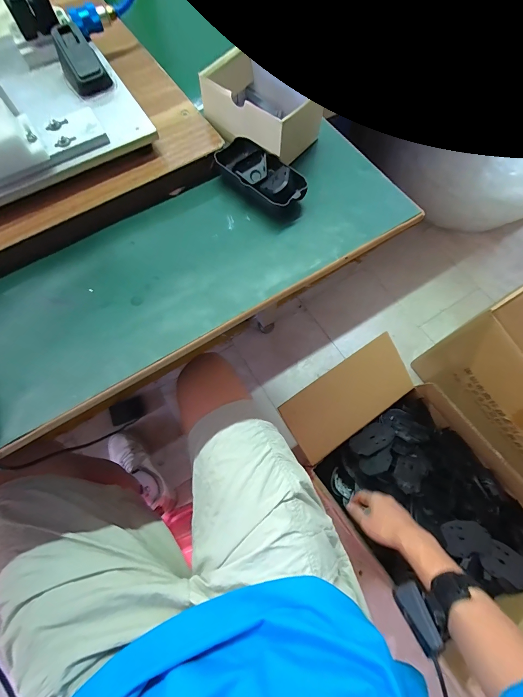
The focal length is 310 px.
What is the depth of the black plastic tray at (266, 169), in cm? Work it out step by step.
Endpoints: (220, 149), (300, 201)
True span ≈ 11.0 cm
Span in the image = sqrt((300 - 220)^2 + (201 - 149)^2) = 95 px
Depth = focal length * true span / span in the image = 310 * 11.0 / 95 = 35.9 cm
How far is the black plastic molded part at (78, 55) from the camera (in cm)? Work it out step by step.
Endpoints: (57, 25), (98, 94)
True span ≈ 9.2 cm
Span in the image = sqrt((98 - 57)^2 + (94 - 25)^2) = 80 px
Depth = focal length * true span / span in the image = 310 * 9.2 / 80 = 35.6 cm
